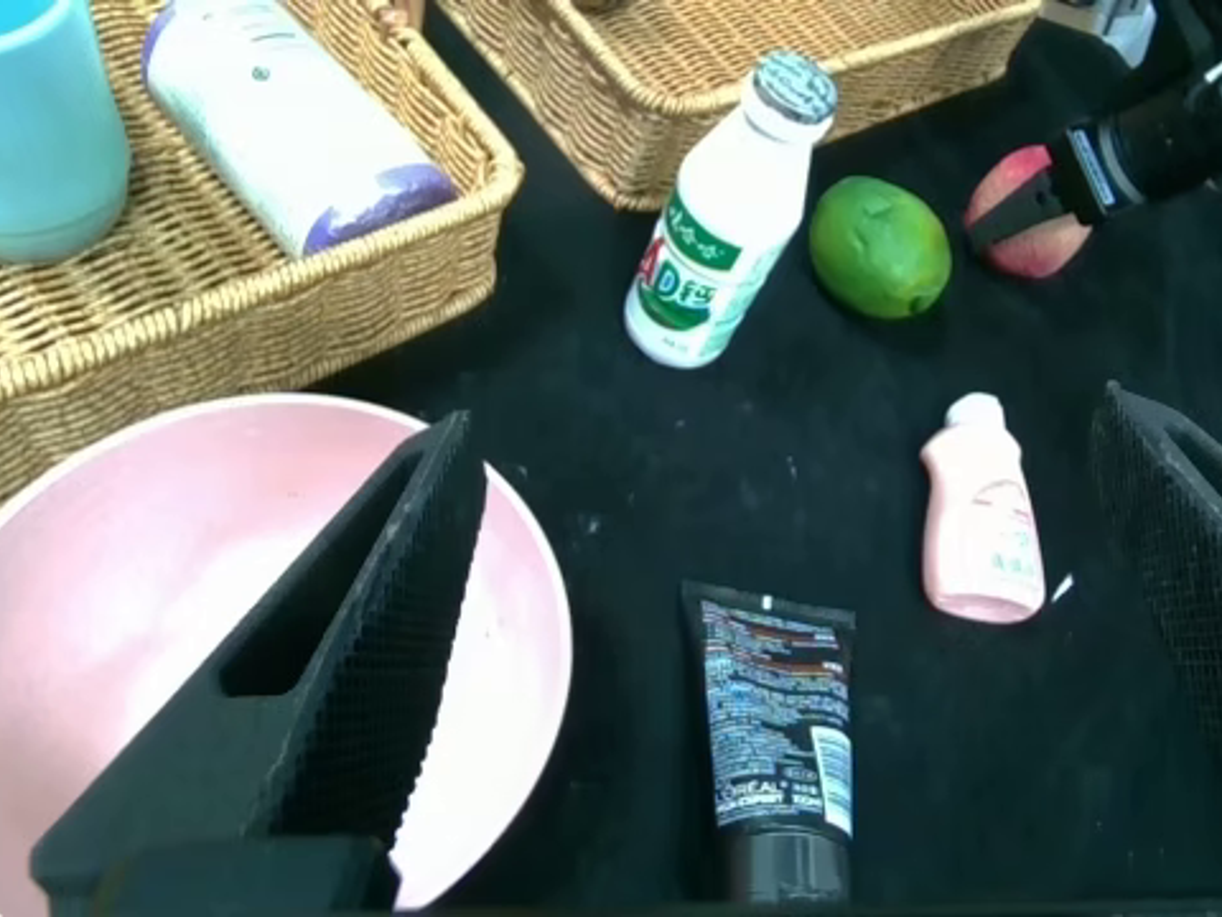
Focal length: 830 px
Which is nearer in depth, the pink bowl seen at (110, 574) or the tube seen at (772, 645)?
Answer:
pink bowl
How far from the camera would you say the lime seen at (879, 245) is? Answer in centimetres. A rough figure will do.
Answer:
40
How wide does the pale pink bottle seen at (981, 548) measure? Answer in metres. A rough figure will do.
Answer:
0.05
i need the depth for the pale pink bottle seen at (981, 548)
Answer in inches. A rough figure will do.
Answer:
14
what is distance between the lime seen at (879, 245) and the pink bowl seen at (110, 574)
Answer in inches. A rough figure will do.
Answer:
13
